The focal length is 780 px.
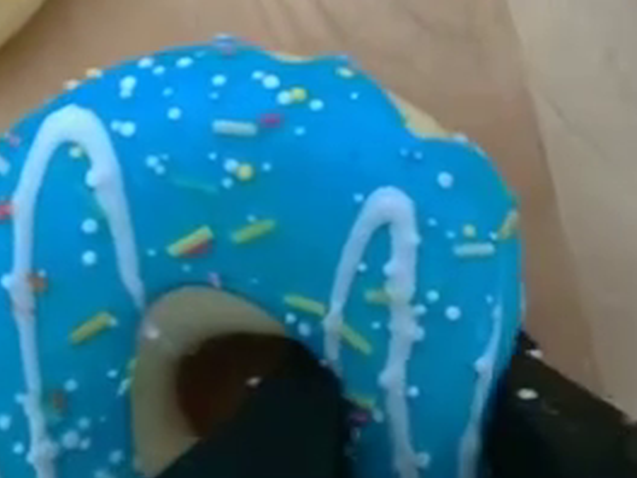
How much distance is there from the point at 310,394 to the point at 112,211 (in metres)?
0.03

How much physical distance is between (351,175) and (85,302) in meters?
0.03

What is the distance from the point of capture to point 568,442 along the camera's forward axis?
0.223ft

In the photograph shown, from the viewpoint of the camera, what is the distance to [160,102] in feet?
0.25

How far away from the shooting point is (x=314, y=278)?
0.08m

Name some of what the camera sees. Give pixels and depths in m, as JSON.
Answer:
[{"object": "blue donut", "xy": [211, 302], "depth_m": 0.082}]

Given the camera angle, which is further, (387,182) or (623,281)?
(623,281)

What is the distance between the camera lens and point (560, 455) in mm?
66

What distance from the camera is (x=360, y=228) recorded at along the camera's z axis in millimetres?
75

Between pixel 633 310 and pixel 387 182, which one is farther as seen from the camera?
pixel 633 310

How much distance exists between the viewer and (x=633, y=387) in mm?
100

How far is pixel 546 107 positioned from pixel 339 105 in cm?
3.4

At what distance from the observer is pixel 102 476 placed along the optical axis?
8.2 centimetres

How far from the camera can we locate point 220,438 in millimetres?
71

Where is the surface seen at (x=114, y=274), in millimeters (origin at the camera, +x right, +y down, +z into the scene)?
(-20, 3, 78)

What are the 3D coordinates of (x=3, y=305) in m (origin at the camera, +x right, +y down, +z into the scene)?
(-0.032, 0.007, 0.079)

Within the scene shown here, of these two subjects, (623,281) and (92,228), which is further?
(623,281)
